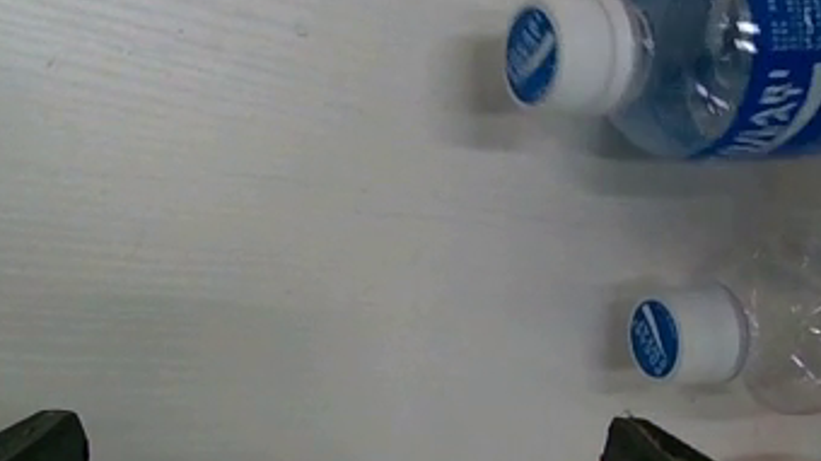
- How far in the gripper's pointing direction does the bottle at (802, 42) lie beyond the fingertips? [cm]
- The bottle at (802, 42) is 13.0 cm ahead.
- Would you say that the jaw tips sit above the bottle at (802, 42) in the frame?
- No.
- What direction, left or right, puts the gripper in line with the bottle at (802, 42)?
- Right, I think.
